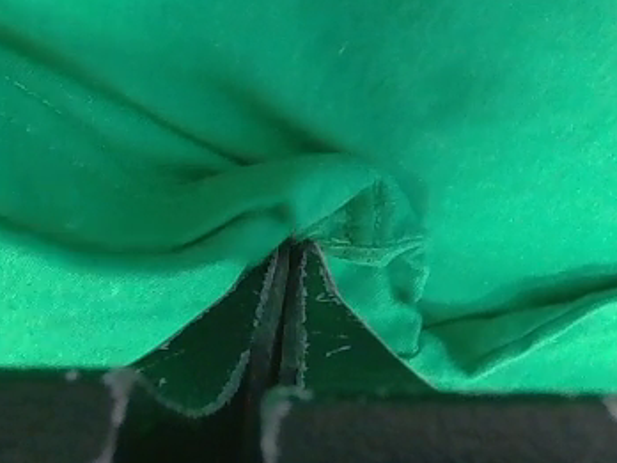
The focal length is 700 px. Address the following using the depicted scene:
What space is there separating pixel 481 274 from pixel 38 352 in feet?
0.376

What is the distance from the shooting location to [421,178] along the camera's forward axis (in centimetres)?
15.9

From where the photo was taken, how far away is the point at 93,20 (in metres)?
0.117

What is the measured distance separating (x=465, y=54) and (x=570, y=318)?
0.324 ft

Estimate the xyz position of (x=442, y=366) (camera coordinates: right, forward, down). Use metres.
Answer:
(0.037, 0.197, 0.037)

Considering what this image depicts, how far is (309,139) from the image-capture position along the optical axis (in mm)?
145

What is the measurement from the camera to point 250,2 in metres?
0.120

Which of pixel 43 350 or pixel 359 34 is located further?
pixel 43 350

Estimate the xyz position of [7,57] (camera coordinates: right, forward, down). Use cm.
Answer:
(-5.2, 11.9, -3.0)

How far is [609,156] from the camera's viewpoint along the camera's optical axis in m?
0.167

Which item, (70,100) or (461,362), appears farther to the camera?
(461,362)

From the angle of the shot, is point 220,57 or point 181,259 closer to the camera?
point 220,57

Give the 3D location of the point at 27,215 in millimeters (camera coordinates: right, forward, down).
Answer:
(-57, 141, -3)

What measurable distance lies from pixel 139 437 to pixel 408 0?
105 millimetres

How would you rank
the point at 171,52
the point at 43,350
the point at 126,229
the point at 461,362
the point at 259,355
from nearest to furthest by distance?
the point at 259,355 < the point at 171,52 < the point at 126,229 < the point at 43,350 < the point at 461,362

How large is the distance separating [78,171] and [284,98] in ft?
0.143

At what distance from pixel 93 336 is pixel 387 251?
0.072 metres

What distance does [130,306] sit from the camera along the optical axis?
0.157 metres

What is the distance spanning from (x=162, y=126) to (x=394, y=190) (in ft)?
0.178

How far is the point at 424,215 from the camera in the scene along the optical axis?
168 millimetres

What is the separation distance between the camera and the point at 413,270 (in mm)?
178

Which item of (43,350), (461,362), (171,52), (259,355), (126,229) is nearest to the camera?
(259,355)

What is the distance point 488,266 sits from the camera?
0.616ft
